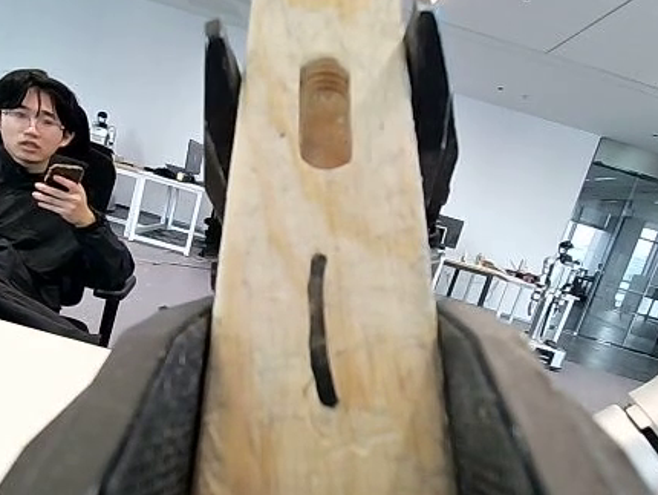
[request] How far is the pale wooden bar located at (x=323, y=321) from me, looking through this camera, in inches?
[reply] About 3.2 inches.
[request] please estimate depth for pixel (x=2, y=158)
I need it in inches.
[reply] About 42.4 inches.
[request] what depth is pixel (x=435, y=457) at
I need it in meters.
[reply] About 0.073 meters.
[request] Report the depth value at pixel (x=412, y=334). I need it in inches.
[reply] About 3.2 inches.
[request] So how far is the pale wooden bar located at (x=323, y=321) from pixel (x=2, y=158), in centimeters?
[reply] About 127.8 centimeters.
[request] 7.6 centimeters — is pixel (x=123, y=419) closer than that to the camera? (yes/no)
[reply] Yes.
